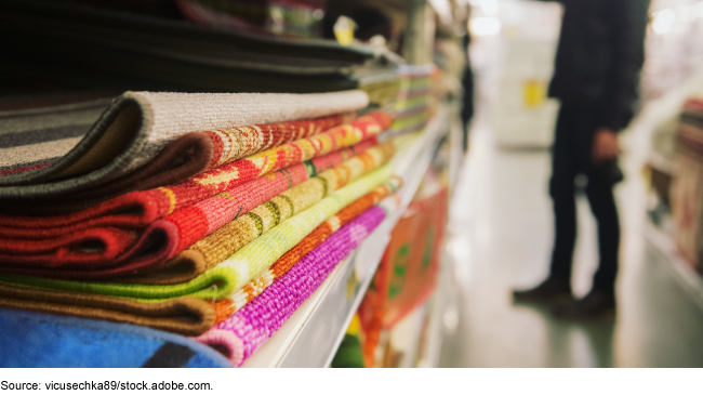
What's the range from the camera to the dark trousers? (in feet)

8.7 ft

Is the black shoe near 588,306 or is the woven textile near 286,207 the farther one from the camera?

the black shoe

Before I do anything, I need to know how wide the black shoe near 588,306 is. (in feet)

0.3 ft

